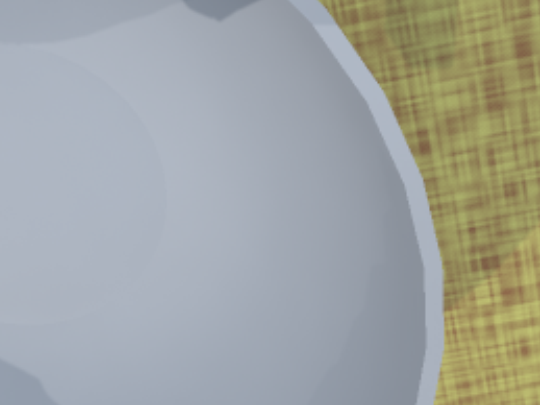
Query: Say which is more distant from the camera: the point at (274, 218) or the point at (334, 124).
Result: The point at (274, 218).
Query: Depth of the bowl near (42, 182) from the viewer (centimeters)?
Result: 20.7 cm.
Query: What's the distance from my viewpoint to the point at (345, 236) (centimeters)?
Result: 18.2 cm.
